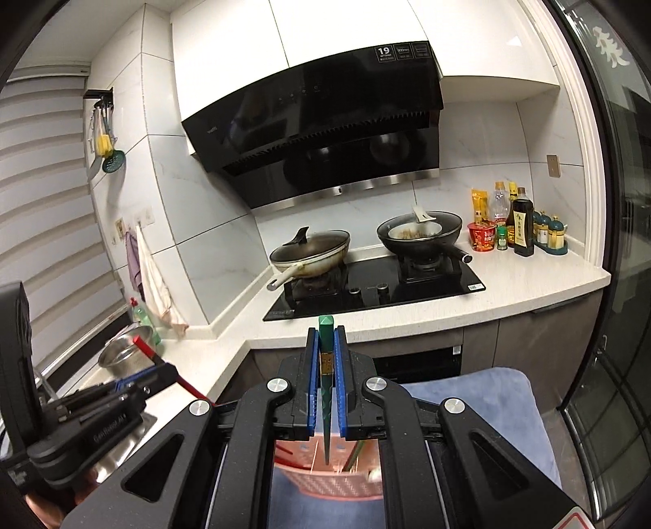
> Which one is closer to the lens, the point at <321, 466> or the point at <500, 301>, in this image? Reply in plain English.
The nearer one is the point at <321, 466>.
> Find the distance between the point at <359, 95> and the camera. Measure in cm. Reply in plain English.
63.0 cm.
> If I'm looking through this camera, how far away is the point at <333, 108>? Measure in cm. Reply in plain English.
Around 67.0 cm.
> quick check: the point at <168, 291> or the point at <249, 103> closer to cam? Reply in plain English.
I'd say the point at <249, 103>.
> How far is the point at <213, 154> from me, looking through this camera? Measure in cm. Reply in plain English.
Looks like 80.0 cm.
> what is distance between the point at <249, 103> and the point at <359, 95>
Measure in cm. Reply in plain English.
~35.5 cm
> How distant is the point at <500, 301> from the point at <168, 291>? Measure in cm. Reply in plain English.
It's about 107.8 cm.
